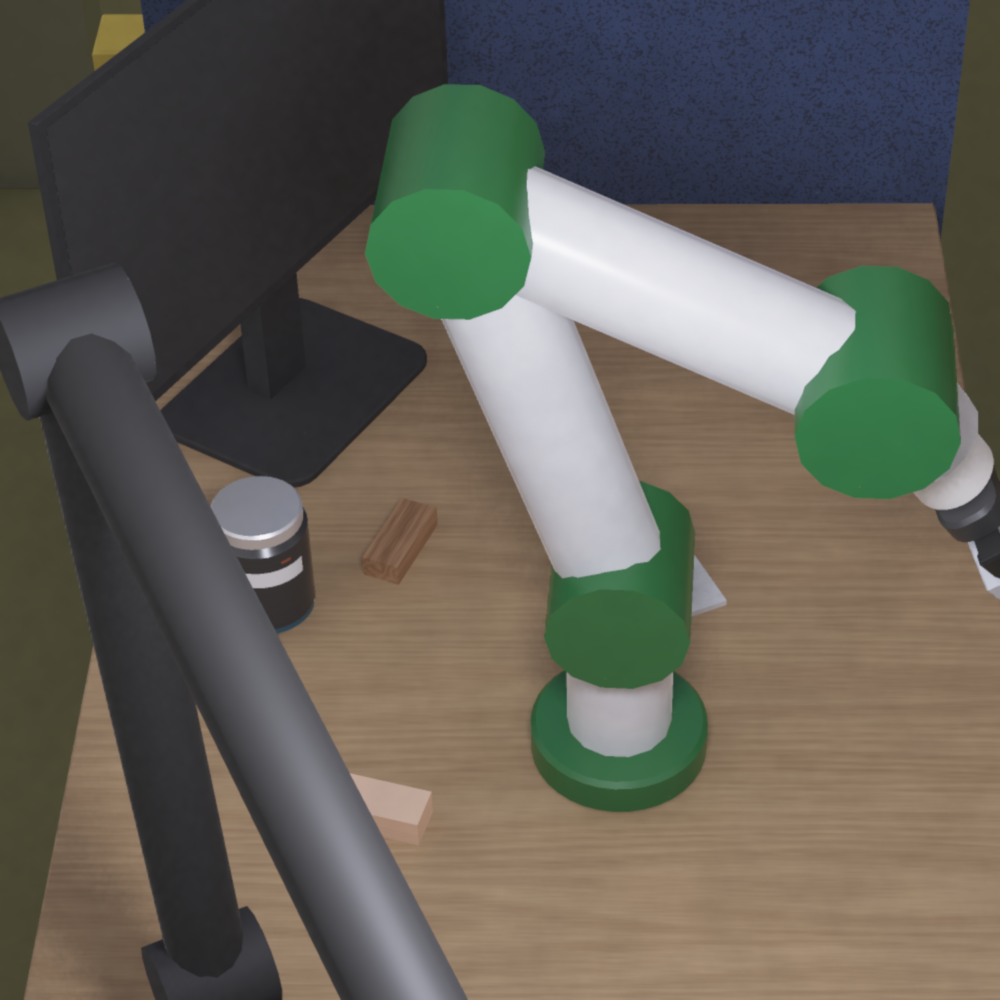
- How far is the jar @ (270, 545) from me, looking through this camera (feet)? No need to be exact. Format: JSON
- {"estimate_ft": 7}
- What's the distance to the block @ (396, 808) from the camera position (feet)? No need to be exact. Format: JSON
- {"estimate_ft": 6}
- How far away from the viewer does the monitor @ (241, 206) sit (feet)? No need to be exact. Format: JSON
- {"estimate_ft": 7}
